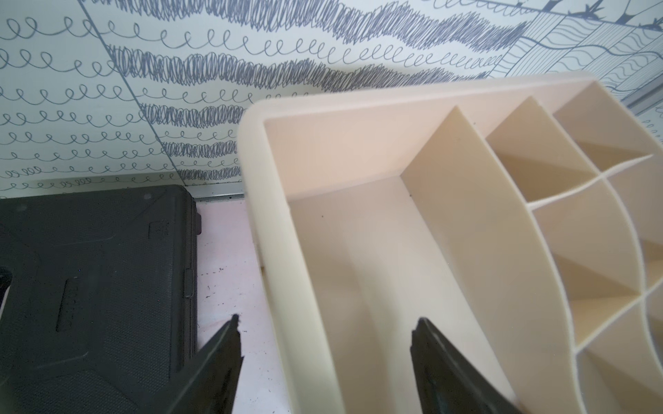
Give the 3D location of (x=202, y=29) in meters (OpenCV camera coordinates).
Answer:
(-0.103, -0.133, 0.193)

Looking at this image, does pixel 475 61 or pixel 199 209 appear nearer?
pixel 475 61

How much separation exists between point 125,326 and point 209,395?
215 mm

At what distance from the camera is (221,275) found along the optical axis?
0.31 meters

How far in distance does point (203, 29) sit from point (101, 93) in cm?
12.1

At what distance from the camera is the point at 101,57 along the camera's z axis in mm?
194

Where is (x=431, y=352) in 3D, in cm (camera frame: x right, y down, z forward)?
(3.6, 4.9, 8.0)

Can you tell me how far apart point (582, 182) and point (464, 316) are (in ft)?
0.31

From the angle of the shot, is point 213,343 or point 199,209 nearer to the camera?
point 213,343

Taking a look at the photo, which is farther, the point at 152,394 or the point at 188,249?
the point at 188,249

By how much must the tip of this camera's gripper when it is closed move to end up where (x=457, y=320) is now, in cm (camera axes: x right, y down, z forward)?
(8.2, 2.0, 5.1)

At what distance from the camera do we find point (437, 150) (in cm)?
14.0

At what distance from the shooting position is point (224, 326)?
88mm

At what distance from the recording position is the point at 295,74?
245mm

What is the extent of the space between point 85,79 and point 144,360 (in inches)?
9.50

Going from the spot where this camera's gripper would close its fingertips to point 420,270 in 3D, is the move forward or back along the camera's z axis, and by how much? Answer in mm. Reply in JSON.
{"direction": "forward", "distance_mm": 58}

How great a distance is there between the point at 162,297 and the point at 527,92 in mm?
328

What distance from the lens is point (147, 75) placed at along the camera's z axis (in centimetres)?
21.4

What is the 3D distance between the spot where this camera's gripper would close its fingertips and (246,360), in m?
0.24

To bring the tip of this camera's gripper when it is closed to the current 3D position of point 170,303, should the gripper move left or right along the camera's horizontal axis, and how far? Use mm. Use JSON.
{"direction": "left", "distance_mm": 156}

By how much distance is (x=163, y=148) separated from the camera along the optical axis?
292mm

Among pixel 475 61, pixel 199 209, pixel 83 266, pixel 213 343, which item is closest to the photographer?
pixel 213 343

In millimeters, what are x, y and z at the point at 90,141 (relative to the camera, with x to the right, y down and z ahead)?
(-267, -63, 262)

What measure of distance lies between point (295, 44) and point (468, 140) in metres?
0.18

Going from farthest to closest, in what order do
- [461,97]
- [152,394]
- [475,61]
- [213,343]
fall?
[475,61]
[152,394]
[461,97]
[213,343]

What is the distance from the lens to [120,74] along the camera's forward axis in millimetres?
209

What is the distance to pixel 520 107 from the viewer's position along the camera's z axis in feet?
0.47
